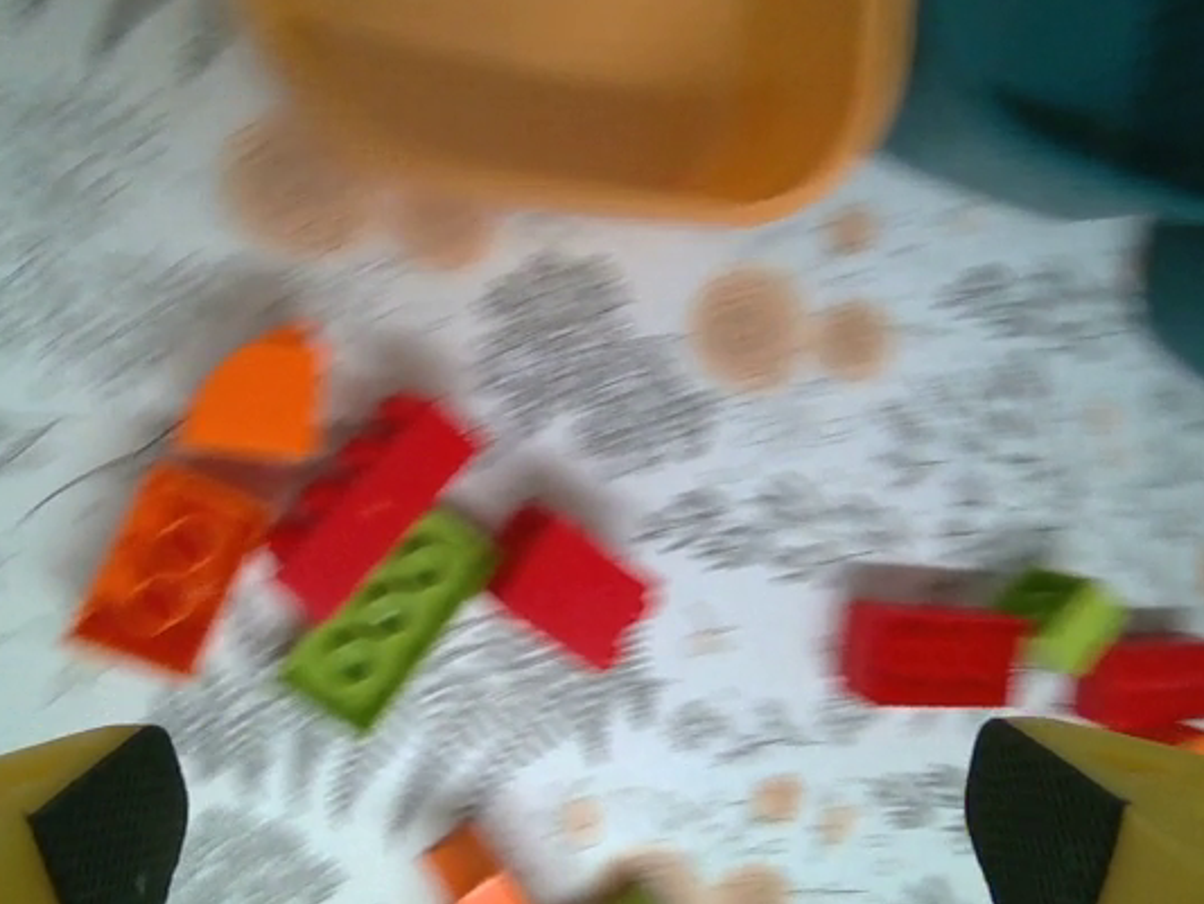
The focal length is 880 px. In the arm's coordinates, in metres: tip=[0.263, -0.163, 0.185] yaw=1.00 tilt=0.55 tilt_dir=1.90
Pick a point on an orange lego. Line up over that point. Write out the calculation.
Orange lego: at (190, 529)
Going straight down, the gripper lands at: (372, 563)
Offset right in the image ~ -0.044 m
Offset up in the image ~ 0.010 m
Image right, in the arm's axes = (cos(yaw), sin(yaw)) = (cos(1.00), sin(1.00)) = (0.540, 0.841)
Image up, in the arm's axes = (-sin(yaw), cos(yaw)) = (-0.841, 0.540)
Move = offset right * image right + offset up * image up = -0.044 * (0.540, 0.841) + 0.010 * (-0.841, 0.540) = (-0.032, -0.032) m
Goal = tip + move = (0.263, -0.163) + (-0.032, -0.032) = (0.231, -0.195) m
Distance to move = sqrt((-0.032)**2 + (-0.032)**2) = 0.045 m
Already lined up (within 0.02 m)? 0.045 >= 0.02, so no
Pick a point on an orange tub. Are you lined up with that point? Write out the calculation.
Orange tub: at (635, 55)
Going straight down, the gripper lands at: (372, 563)
Offset right in the image ~ 0.086 m
Offset up in the image ~ 0.148 m
Image right, in the arm's axes = (cos(yaw), sin(yaw)) = (cos(1.00), sin(1.00)) = (0.540, 0.841)
Image up, in the arm's axes = (-sin(yaw), cos(yaw)) = (-0.841, 0.540)
Move = offset right * image right + offset up * image up = 0.086 * (0.540, 0.841) + 0.148 * (-0.841, 0.540) = (-0.078, 0.152) m
Goal = tip + move = (0.263, -0.163) + (-0.078, 0.152) = (0.185, -0.011) m
Distance to move = sqrt((-0.078)**2 + 0.152**2) = 0.171 m
Lined up (within 0.02 m)? 0.171 >= 0.02, so no
